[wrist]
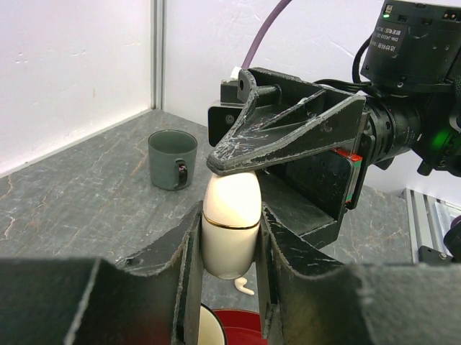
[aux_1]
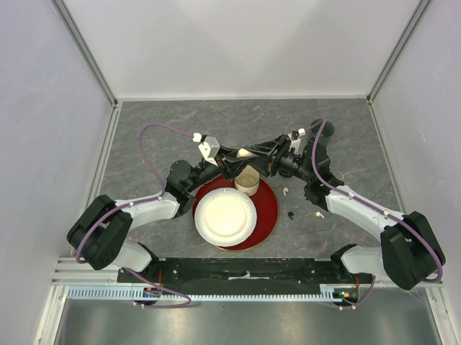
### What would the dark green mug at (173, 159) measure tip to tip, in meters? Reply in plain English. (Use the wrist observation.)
About 0.119 m.

